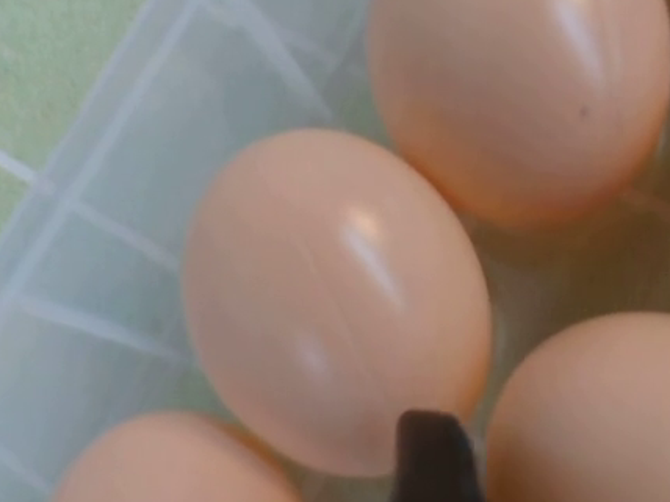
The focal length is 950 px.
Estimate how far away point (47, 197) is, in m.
0.187
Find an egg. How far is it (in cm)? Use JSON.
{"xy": [337, 297], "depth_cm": 11.6}
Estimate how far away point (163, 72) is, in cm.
18.4
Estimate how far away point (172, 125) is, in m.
0.181
